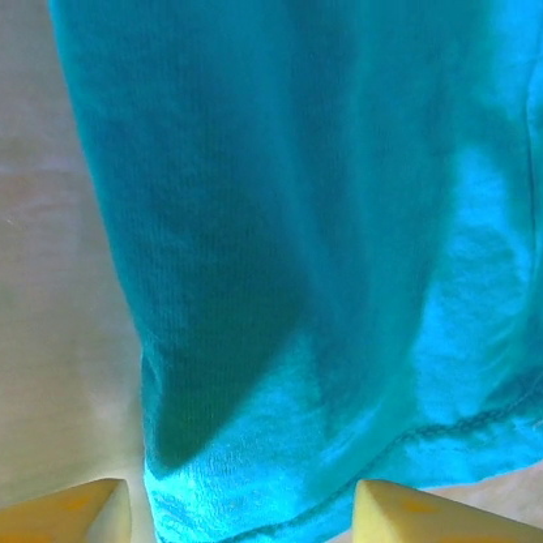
1. How much does the wrist need to advance for the fingertips to be even with the teal cloth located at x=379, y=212?
Approximately 2.2 cm.
2. Which way, up or down in the wrist camera picture, should the jaws move so they point straight at the teal cloth?
Up.
3. The teal cloth right of the gripper? (Y/N)
Y.
